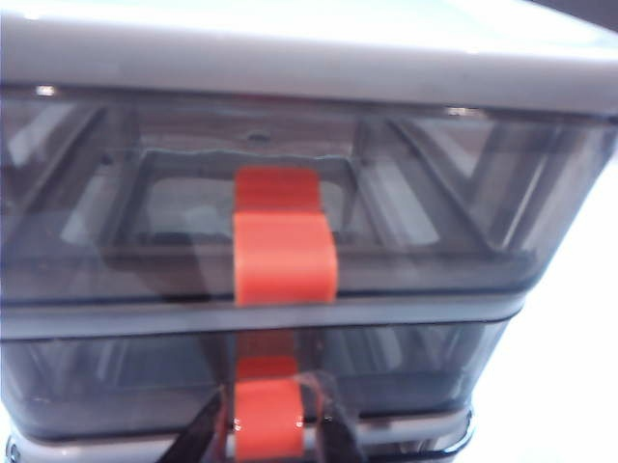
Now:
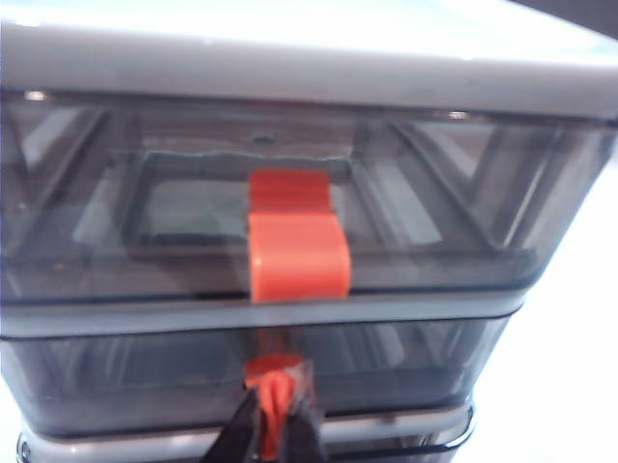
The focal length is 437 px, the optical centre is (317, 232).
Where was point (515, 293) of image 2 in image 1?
[514, 296]
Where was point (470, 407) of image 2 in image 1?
[469, 412]
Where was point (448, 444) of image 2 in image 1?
[447, 449]
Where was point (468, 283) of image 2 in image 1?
[466, 285]
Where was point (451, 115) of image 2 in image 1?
[450, 111]
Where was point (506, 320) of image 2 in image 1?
[505, 323]
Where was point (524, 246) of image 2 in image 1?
[524, 247]
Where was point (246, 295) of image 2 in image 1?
[231, 298]
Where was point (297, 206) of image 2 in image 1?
[285, 206]
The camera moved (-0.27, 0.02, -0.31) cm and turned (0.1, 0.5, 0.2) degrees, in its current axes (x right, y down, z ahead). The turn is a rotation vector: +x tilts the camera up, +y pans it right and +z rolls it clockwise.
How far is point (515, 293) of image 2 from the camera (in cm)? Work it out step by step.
In image 1: (514, 296)
Lens distortion: small
Corrected for the turn = (514, 296) rotated by (-0.1, -0.5, -0.2) degrees = (510, 296)
Shift in x = 510 − 515 = -5 px, too small to triangulate
Depth ≈ 10.6 cm
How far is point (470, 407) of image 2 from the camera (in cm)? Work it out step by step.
In image 1: (469, 412)
Lens distortion: small
Corrected for the turn = (469, 412) rotated by (-0.1, -0.5, -0.2) degrees = (465, 412)
Shift in x = 465 − 470 = -5 px, too small to triangulate
Depth ≈ 13.9 cm
